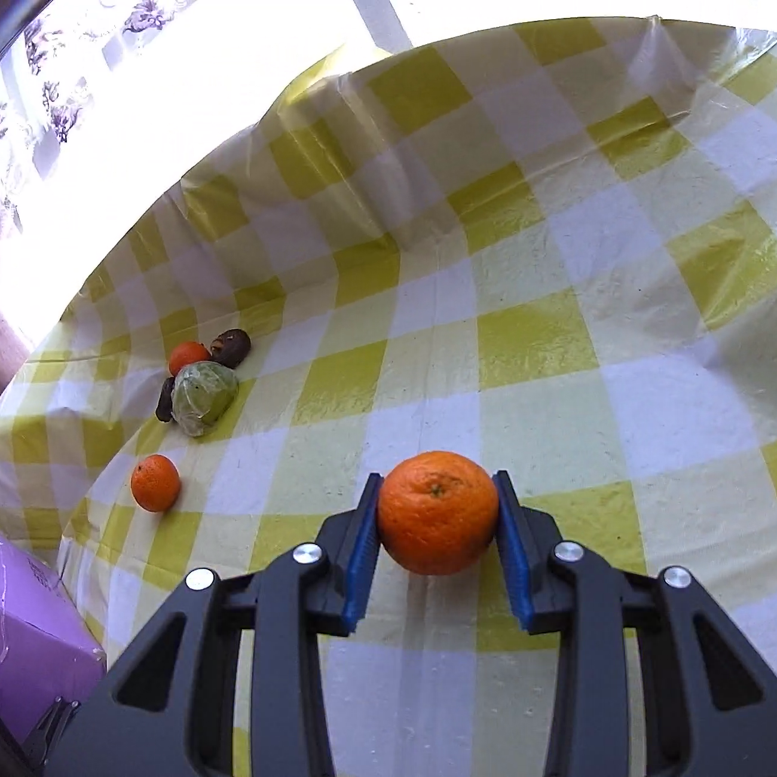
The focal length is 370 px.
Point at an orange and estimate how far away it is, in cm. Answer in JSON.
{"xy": [436, 500], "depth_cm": 9.7}
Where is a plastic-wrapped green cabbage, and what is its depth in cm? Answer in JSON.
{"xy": [207, 387], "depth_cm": 23.4}
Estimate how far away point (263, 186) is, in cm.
23.5
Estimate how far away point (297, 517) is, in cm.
15.9
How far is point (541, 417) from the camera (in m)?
0.15
